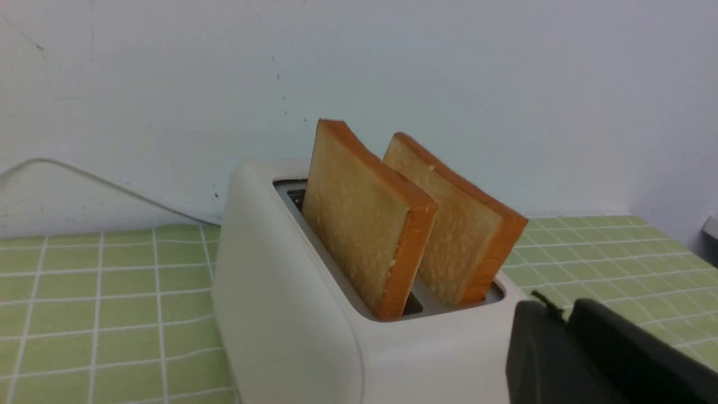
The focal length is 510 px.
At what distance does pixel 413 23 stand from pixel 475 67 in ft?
0.361

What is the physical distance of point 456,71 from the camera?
0.627m

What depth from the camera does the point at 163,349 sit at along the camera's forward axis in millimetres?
440

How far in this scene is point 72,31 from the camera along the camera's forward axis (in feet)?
1.488

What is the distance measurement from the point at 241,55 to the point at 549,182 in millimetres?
517

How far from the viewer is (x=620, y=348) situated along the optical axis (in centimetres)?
9.4

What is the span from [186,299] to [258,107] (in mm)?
217

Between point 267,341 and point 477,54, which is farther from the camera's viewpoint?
point 477,54

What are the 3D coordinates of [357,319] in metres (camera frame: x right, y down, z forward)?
(-0.002, 0.058, 0.265)

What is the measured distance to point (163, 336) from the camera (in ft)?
1.486

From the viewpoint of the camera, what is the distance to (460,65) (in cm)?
62.5

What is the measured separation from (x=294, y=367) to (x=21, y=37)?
383 millimetres

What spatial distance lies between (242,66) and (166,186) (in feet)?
0.518

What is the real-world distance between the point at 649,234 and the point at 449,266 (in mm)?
764

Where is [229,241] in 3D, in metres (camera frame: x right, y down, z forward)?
(-0.105, 0.027, 0.403)

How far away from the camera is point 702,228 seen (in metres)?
1.049

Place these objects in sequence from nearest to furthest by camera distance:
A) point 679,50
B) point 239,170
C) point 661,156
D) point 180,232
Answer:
1. point 239,170
2. point 180,232
3. point 679,50
4. point 661,156

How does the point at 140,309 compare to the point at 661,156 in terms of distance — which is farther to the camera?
the point at 661,156

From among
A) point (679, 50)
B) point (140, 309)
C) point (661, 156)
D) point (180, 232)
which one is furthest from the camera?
point (661, 156)

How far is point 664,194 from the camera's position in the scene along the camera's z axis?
937mm

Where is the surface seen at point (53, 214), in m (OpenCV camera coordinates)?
(-0.322, 0.006, 0.531)

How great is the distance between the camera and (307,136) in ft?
1.958

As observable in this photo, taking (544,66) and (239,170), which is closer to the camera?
(239,170)
